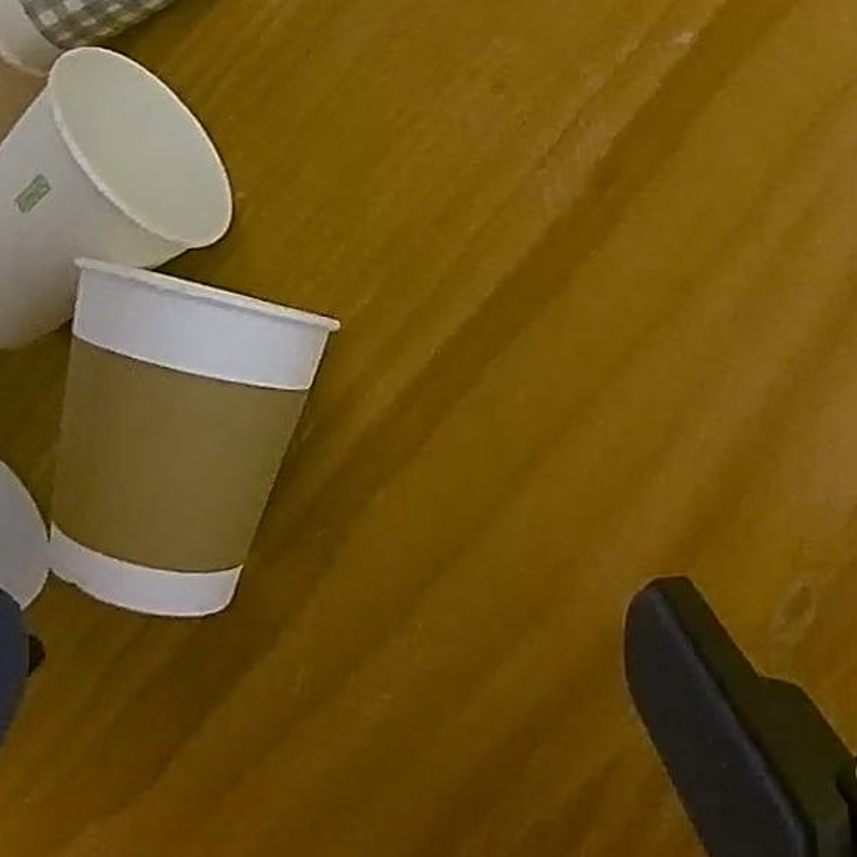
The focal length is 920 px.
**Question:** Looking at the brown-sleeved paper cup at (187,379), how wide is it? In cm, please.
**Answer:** Close to 5.7 centimeters.

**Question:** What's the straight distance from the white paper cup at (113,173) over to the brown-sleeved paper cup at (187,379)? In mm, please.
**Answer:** About 71 millimeters.

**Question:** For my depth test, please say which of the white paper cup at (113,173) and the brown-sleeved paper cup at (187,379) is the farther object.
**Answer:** I'd go with the white paper cup.

